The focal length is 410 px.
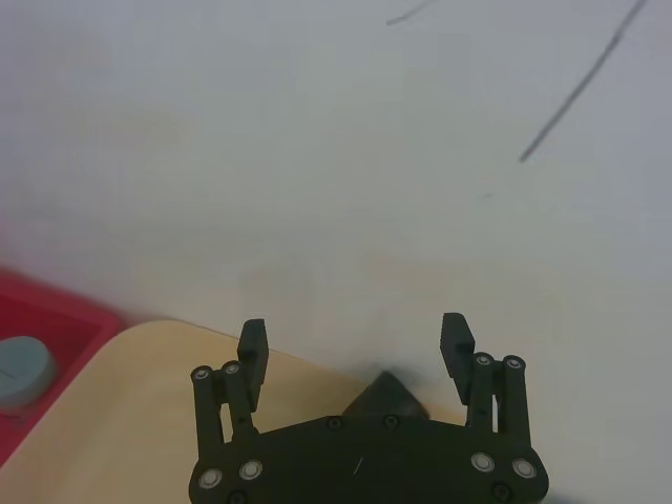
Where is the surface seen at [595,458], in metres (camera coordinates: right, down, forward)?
(0.180, 0.144, 0.285)

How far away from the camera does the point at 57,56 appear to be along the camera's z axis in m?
0.22

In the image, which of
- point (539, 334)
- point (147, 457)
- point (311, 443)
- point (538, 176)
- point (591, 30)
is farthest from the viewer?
point (147, 457)

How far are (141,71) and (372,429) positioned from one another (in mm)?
203

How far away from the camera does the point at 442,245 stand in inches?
8.32

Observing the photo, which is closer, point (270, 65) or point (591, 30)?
point (591, 30)

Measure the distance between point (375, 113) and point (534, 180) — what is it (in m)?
0.07

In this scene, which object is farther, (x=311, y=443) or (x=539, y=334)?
(x=539, y=334)

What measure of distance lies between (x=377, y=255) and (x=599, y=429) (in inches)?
7.31

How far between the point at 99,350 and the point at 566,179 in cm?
34.2

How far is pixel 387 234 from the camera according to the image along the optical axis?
0.22 m

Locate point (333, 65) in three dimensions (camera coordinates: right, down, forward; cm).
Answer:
(-0.2, -7.7, 17.0)

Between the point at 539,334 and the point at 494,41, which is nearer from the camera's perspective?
the point at 494,41

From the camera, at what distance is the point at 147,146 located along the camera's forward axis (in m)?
0.24

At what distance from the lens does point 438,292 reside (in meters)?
0.23

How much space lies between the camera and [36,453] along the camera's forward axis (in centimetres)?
28.4

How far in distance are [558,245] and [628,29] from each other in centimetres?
8.9

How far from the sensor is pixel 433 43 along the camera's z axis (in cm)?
15.0

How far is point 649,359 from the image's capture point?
0.687 ft

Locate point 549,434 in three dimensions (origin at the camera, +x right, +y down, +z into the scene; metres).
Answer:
(0.148, 0.128, 0.287)

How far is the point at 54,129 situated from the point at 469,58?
0.833 ft

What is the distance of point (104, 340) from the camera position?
1.117 ft

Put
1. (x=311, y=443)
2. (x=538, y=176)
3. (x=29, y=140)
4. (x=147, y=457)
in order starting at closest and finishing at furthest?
1. (x=311, y=443)
2. (x=538, y=176)
3. (x=29, y=140)
4. (x=147, y=457)
